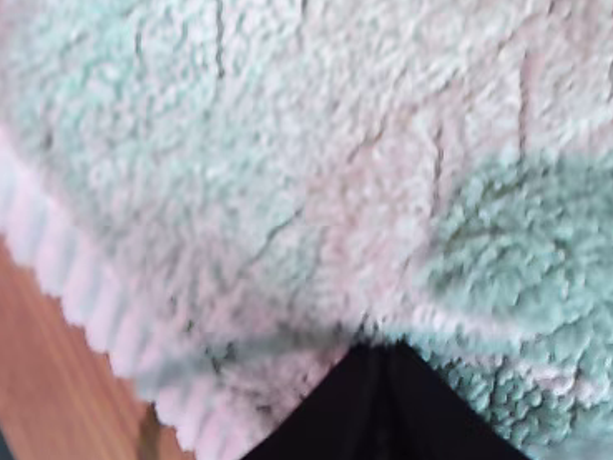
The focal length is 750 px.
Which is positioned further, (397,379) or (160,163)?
(160,163)

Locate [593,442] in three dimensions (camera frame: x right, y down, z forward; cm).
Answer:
(4.7, 3.5, 12.0)

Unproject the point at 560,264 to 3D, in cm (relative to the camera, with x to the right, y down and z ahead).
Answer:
(4.2, 0.6, 12.0)

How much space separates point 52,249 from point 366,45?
0.07 meters

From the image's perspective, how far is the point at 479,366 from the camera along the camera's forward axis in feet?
0.41

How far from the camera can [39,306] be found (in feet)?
0.50

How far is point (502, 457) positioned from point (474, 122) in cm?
5.6

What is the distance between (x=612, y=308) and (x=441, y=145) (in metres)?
0.04

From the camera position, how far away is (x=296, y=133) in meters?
0.13

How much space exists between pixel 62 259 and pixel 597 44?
10.2cm

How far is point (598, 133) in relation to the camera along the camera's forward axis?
0.386 ft

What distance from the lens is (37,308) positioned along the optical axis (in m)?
0.15

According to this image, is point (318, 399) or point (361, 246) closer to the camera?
point (318, 399)

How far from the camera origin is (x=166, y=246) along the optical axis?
13.7 centimetres

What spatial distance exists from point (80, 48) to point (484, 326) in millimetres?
86

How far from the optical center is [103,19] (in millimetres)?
136

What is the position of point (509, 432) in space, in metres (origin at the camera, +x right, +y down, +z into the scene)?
(0.034, 0.034, 0.124)

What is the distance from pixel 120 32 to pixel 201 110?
0.02 m

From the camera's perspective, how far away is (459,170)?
123 millimetres

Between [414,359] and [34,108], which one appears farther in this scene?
[34,108]

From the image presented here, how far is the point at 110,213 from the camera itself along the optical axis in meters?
0.14
